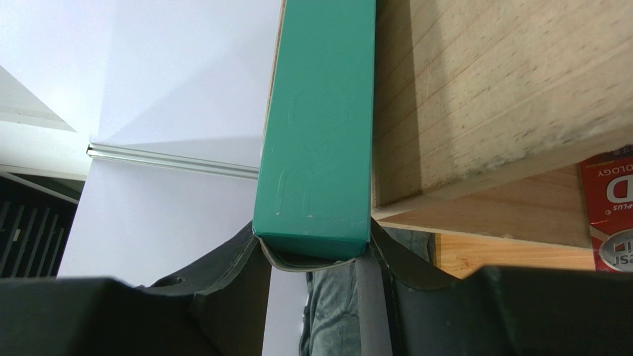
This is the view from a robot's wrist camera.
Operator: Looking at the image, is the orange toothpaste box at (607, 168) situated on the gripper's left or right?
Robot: Right
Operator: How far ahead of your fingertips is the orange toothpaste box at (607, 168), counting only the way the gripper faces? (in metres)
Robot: 0.06 m
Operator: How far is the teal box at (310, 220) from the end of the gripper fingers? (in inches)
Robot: 2 in
